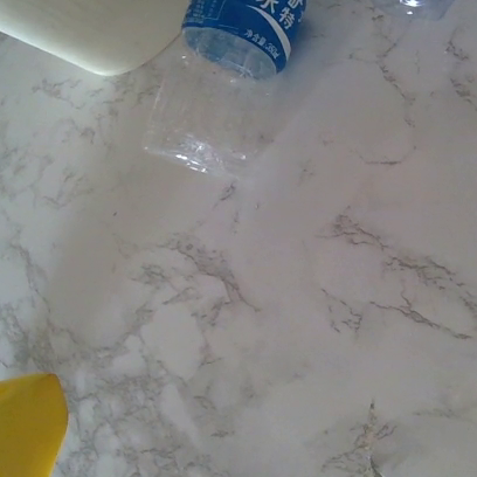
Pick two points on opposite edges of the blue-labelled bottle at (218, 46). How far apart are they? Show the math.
Actual size ≈ 6.5 cm
Edges: (180, 37), (285, 64)
Size in the image = √((285 − 180)² + (64 − 37)²) = 108 px
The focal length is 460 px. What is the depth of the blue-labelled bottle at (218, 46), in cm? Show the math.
Distance from the camera = focal length × actual size ÷ size in the image = 460 × 6.5 ÷ 108 = 27.7 cm
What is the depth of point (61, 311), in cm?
36.7
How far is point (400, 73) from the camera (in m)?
0.237
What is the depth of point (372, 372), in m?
0.211
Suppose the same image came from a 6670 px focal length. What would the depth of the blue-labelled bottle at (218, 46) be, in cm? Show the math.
Distance from the camera = focal length × actual size ÷ size in the image = 6670 × 6.5 ÷ 108 = 401.4 cm
